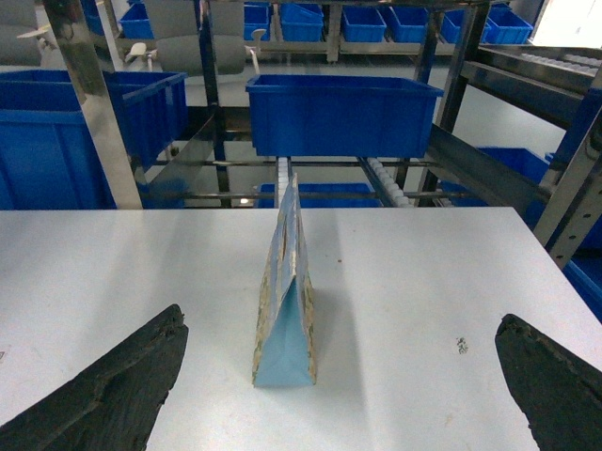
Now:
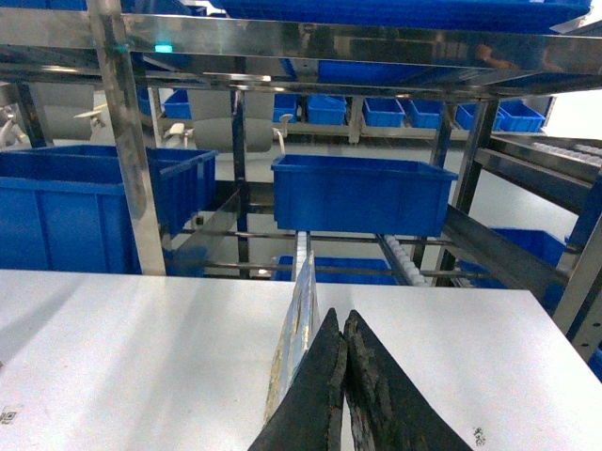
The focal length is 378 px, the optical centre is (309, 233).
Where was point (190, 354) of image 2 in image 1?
[176, 286]
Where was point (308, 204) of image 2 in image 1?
[288, 128]
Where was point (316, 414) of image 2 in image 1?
on the gripper
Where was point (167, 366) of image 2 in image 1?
[154, 299]
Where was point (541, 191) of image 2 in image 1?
[528, 105]
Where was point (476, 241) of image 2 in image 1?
[459, 160]
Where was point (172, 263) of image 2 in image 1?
[149, 197]
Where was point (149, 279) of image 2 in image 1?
[125, 213]
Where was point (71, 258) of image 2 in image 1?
[38, 196]
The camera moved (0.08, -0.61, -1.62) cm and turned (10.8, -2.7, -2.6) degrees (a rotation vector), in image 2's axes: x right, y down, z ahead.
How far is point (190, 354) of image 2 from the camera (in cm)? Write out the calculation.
Match in image 1: (176, 286)
Lens distortion: small
With the camera's turn undone = (176, 286) rotated by (-10.8, 2.7, 2.6) degrees = (186, 354)
Parallax in x = 186 - 190 = -4 px, too small to triangulate
Estimated depth ≈ 43.6 cm
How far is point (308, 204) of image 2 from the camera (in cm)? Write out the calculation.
Match in image 1: (288, 128)
Lens distortion: small
With the camera's turn undone = (288, 128) rotated by (-10.8, 2.7, 2.6) degrees = (309, 201)
Parallax in y = 201 - 204 = -3 px, too small to triangulate
Estimated depth ≈ 94.5 cm
